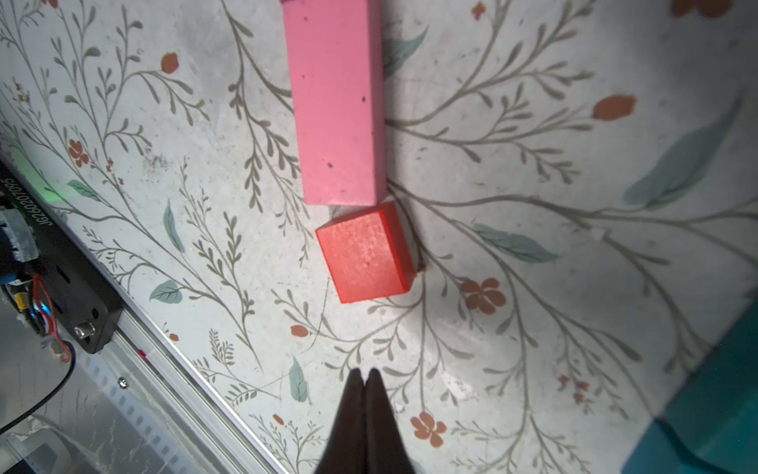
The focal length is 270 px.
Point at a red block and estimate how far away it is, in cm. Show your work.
Position in the image: (364, 247)
Edge pixels: (353, 213), (379, 297)
Apparent span = sqrt((379 - 353)**2 + (297 - 213)**2) = 88 px
Real span ~ 3.1 cm
Depth = focal length * real span / apparent span = 270 * 3.1 / 88 = 9.5 cm
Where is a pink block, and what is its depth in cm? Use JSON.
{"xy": [333, 30], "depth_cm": 7.9}
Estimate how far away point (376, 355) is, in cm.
12.7
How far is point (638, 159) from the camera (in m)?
0.076
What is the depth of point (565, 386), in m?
0.101
